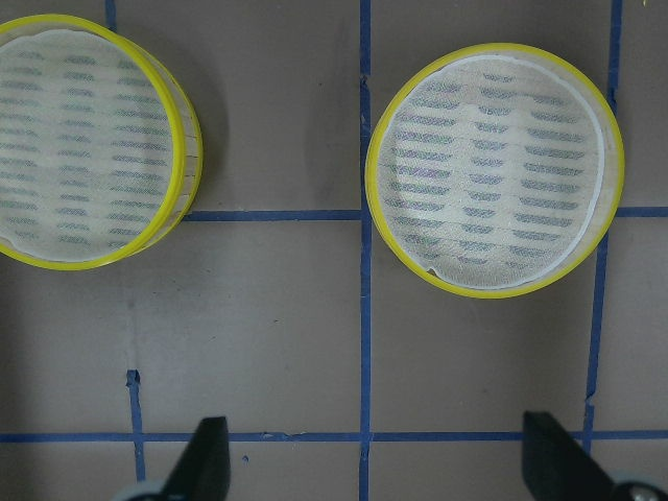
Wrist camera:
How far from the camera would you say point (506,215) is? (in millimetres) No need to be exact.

459

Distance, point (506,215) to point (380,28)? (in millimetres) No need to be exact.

213

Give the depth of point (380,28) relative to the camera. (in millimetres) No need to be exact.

457

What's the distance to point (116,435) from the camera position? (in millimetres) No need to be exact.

518

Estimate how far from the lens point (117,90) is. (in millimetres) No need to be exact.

437

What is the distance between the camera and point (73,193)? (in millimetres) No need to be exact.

450

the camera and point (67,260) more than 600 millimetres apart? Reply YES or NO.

NO

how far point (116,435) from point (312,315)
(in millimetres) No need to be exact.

249

